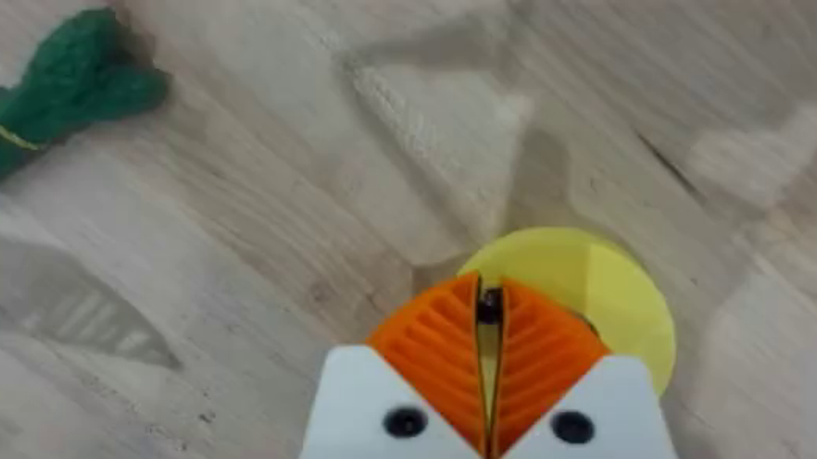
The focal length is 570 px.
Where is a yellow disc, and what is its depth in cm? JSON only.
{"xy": [561, 259], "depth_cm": 21.1}
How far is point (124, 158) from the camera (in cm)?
22.1
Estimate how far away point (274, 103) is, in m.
0.211
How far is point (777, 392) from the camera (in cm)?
23.0
